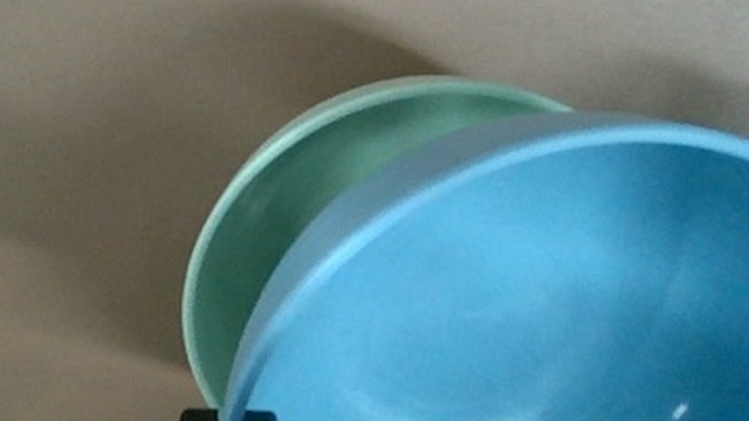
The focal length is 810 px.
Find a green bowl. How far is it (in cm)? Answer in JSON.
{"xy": [303, 194], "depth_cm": 24.4}
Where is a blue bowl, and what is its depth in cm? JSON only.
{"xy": [585, 403], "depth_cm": 20.2}
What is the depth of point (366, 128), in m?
0.23
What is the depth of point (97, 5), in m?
0.24
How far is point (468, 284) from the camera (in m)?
0.19
